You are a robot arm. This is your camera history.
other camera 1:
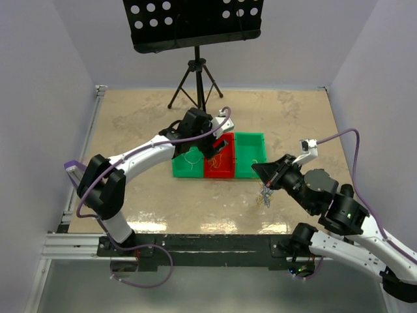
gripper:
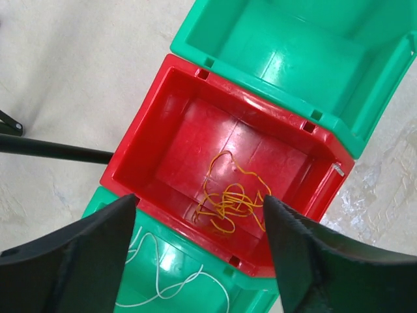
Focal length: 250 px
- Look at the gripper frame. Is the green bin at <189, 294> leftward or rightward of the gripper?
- Aligning the TCP with the green bin at <189, 294> requires a shift to the left.
